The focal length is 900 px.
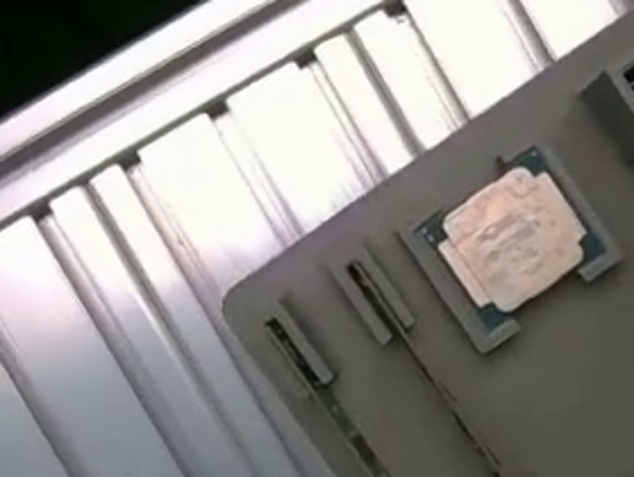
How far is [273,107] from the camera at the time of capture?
358 millimetres

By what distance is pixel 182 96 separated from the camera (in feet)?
1.183

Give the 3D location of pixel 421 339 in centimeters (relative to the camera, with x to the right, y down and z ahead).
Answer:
(4.0, 3.9, 33.8)

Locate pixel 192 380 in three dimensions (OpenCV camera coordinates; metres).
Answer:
(-0.049, 0.057, 0.356)

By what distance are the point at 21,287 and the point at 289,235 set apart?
0.108 m

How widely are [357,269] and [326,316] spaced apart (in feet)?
0.109

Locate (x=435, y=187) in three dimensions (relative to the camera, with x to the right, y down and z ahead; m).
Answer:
(0.046, -0.019, 0.343)

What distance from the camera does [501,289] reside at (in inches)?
12.80

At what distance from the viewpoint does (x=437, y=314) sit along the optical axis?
339mm

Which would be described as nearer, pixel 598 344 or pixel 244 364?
pixel 598 344

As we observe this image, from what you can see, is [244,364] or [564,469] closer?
[564,469]

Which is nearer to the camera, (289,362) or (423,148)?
(289,362)

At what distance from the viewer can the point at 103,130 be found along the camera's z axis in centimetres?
36.3

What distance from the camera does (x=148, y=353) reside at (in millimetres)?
358

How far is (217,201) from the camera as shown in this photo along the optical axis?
358mm

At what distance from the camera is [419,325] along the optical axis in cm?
33.8

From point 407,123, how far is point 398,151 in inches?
0.44

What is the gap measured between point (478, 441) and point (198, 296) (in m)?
0.123

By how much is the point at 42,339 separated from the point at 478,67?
0.664 ft

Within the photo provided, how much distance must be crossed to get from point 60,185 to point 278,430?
129mm

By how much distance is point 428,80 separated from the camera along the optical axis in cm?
35.4
